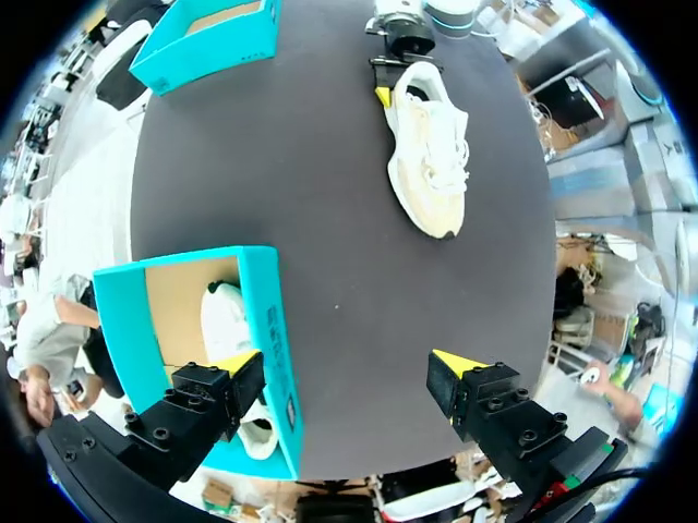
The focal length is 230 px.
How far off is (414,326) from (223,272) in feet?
1.107

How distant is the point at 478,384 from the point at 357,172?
1.141ft

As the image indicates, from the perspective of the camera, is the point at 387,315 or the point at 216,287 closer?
the point at 216,287

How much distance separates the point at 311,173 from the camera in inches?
13.53

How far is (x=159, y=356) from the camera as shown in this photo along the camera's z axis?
0.331 metres

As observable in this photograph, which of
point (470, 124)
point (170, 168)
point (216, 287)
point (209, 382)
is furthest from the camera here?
point (470, 124)

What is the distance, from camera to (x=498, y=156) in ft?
1.208

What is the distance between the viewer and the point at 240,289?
344 millimetres

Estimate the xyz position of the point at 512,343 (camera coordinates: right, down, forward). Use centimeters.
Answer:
(38.1, 17.8, 41.1)

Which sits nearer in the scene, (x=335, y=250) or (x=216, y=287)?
(x=216, y=287)

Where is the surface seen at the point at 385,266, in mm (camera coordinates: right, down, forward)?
(62, -1, 368)

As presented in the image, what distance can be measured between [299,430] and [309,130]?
52.7cm

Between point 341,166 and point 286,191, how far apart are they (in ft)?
0.320

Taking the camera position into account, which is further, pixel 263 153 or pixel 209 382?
pixel 263 153

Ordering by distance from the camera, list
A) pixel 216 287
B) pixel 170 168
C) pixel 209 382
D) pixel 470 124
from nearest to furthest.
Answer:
1. pixel 209 382
2. pixel 216 287
3. pixel 170 168
4. pixel 470 124

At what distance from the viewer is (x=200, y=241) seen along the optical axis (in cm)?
33.6

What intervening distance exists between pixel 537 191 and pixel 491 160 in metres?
0.158

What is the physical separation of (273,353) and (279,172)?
27.2 cm

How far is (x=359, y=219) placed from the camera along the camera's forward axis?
35.7 cm

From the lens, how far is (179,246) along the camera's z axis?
33.2cm

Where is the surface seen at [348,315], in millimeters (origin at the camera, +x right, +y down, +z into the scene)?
(2, 79, 370)

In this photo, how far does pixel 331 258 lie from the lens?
35.9 centimetres

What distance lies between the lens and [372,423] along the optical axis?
0.397 meters
